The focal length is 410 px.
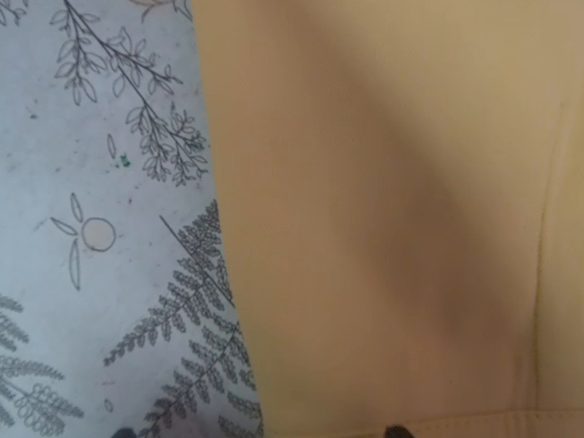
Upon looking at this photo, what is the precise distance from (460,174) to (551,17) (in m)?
0.048

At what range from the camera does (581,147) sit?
0.120 metres

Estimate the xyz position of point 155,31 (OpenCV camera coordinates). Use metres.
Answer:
(-0.037, -0.047, 0.107)

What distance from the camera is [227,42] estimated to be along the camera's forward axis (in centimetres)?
11.0

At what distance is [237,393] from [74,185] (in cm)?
6.7

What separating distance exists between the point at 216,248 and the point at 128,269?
2.3 centimetres

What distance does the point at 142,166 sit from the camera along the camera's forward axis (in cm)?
10.5

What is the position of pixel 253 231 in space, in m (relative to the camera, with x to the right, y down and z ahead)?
(-0.011, 0.003, 0.110)

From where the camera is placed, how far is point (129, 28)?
0.105 meters

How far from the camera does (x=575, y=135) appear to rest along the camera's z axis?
0.392 feet

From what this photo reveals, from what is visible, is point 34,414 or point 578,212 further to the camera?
point 578,212

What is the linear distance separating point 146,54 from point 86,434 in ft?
0.307

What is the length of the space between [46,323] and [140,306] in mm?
23

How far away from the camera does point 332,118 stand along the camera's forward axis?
0.114 m

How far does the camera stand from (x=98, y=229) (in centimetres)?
10.2

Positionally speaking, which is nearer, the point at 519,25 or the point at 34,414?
the point at 34,414

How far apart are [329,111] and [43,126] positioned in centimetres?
7.5

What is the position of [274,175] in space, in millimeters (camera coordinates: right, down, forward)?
(-5, -11, 112)

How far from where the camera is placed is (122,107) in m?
0.104

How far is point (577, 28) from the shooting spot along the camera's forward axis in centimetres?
12.0
